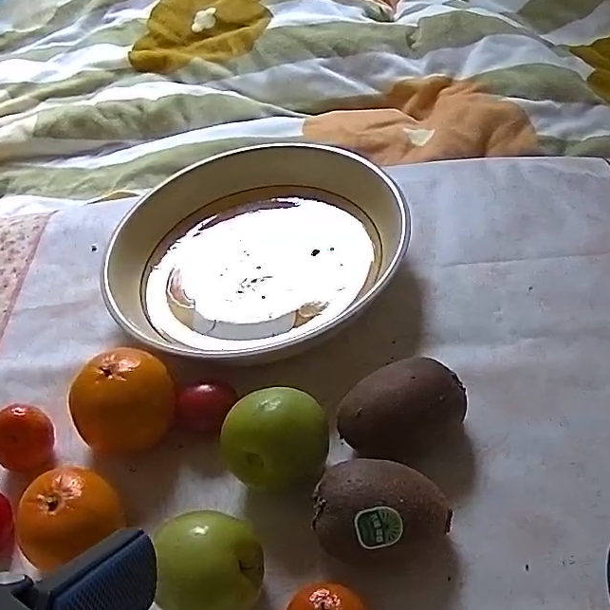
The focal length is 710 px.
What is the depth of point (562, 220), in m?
0.47
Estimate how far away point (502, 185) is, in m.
0.49
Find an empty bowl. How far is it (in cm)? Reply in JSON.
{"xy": [258, 203], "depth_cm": 49.1}
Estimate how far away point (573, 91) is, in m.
0.84
